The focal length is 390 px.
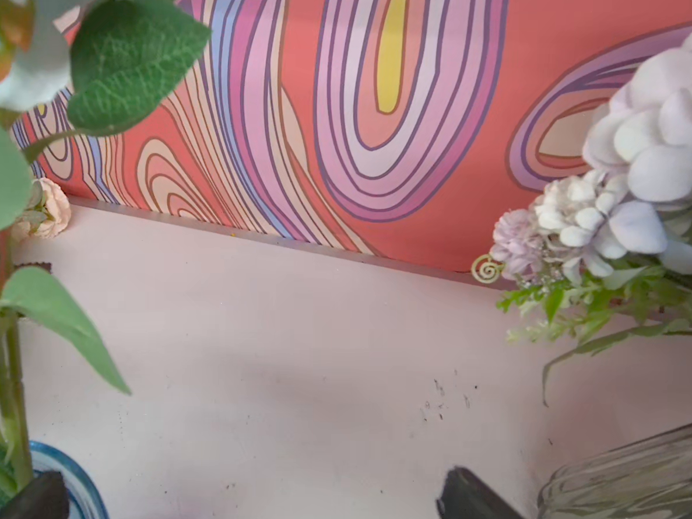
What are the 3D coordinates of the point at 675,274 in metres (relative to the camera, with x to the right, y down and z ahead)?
(0.121, 0.006, 0.183)

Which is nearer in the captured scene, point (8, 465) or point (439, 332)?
point (8, 465)

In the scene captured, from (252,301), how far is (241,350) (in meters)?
0.07

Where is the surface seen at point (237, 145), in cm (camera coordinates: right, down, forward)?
(-14.7, -14.3, 50.6)

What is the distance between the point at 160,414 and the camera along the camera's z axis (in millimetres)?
351

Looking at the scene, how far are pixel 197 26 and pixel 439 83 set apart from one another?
1.351 feet

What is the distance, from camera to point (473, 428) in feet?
1.35

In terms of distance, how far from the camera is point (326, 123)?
1.583ft

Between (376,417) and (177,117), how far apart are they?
41.9 cm

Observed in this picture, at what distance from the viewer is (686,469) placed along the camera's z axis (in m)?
0.28

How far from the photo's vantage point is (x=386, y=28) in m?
0.42

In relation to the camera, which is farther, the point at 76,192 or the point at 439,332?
the point at 76,192

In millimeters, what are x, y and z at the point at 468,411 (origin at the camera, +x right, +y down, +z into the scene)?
(114, 142, 423)

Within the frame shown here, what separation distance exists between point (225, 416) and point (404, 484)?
0.560ft

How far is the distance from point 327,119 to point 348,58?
6.6cm

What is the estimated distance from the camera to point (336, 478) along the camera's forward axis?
350mm

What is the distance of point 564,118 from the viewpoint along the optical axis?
1.521ft

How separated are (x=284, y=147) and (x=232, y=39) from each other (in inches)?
5.21

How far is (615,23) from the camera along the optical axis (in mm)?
413

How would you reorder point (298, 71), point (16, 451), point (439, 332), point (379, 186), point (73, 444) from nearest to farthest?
point (16, 451), point (73, 444), point (298, 71), point (439, 332), point (379, 186)

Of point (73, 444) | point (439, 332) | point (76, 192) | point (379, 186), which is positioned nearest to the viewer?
point (73, 444)

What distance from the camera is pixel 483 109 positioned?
0.46 metres

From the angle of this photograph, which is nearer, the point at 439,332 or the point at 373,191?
the point at 439,332
